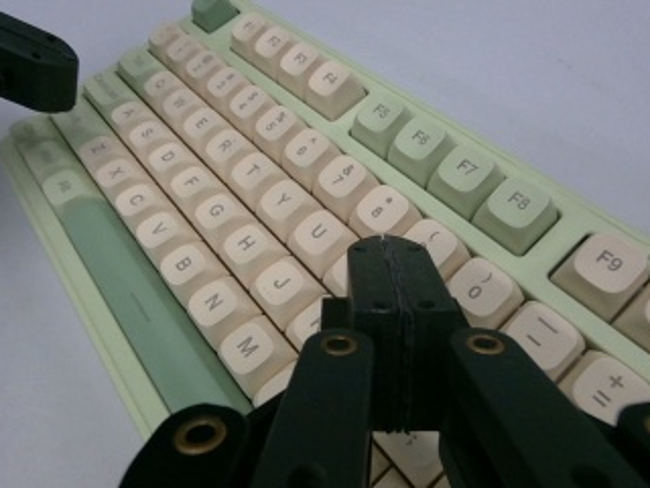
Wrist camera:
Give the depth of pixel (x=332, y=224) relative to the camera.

13.9 cm

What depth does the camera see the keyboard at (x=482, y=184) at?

12.9 cm

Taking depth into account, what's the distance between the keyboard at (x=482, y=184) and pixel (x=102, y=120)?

16.4 cm

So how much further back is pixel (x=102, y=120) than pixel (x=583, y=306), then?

8.6 cm

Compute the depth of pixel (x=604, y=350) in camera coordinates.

10.5 cm

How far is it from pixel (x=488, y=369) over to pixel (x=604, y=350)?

6.2 cm

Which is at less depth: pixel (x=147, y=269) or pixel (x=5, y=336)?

pixel (x=147, y=269)

